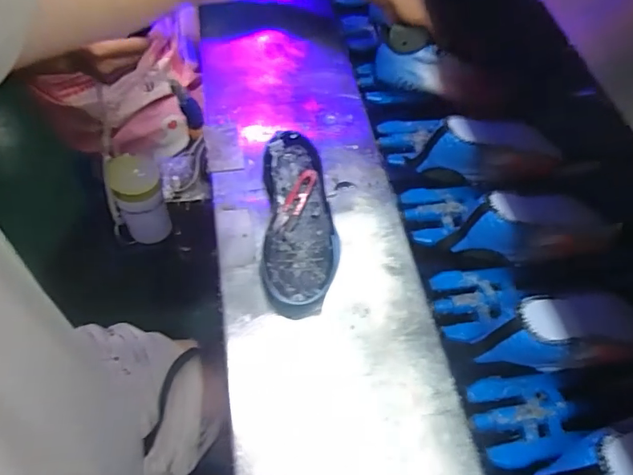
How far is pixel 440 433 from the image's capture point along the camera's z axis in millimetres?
494

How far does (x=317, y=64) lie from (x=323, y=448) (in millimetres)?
590

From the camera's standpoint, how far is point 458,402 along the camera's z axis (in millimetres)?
513

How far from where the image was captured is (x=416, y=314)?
56.5 centimetres

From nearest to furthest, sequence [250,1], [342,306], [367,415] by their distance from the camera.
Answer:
[367,415] < [342,306] < [250,1]

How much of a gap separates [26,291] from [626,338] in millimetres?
593

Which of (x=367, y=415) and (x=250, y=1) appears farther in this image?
(x=250, y=1)

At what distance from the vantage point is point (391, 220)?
0.637 m

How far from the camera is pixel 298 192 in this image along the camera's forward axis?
0.625m

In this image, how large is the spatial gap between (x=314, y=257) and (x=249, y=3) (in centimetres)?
61.2

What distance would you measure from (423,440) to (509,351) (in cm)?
13.5

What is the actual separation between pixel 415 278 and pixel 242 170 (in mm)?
277

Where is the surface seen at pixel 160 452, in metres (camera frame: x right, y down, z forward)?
(-0.191, 0.262, 0.590)

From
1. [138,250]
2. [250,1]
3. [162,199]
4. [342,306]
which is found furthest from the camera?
[138,250]

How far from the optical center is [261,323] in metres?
0.550

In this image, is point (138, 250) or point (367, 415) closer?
point (367, 415)

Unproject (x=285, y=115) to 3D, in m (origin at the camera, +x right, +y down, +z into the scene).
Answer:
(-0.048, -0.187, 0.743)

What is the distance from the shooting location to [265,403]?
507 millimetres

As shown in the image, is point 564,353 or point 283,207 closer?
point 564,353

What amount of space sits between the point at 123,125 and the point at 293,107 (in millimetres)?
344

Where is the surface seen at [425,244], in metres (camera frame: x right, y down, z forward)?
(0.152, 0.010, 0.670)

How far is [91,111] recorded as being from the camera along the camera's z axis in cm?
85.9

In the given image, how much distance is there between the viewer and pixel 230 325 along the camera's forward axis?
0.544 metres
